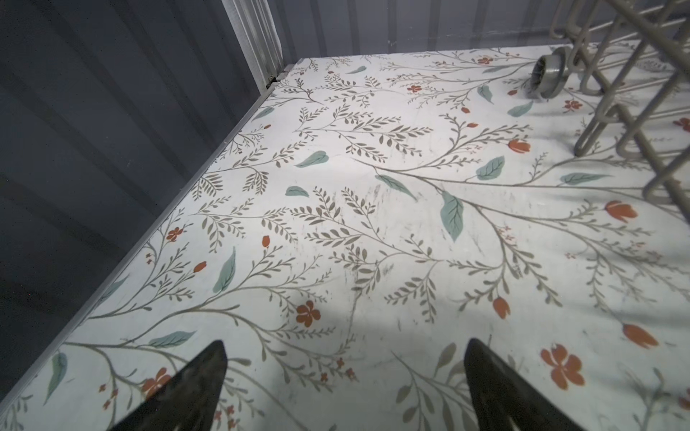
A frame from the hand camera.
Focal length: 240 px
[INFO] the spot at x=360, y=24 depth estimate: 35.6 cm
[INFO] deeper object, the spot at x=557, y=304 vs the spot at x=103, y=72: the spot at x=103, y=72
[INFO] the spot at x=314, y=152 distance from lens: 23.6 cm
[INFO] depth of the spot at x=258, y=21: 37.5 cm
[INFO] the spot at x=361, y=355 depth (from camera): 12.7 cm
[INFO] the spot at x=161, y=398 z distance from camera: 6.5 cm
[INFO] distance from the spot at x=361, y=355 to the spot at x=258, y=21: 45.4 cm
